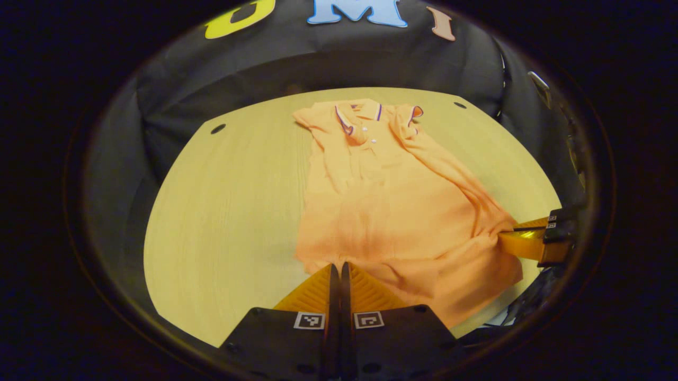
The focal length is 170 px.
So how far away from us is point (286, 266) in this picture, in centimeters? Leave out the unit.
17.4

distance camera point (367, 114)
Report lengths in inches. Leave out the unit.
13.6

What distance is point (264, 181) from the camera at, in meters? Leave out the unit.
0.254

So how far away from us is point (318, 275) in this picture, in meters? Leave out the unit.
0.118

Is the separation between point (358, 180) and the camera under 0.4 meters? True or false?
true

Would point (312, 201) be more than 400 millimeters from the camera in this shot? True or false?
false

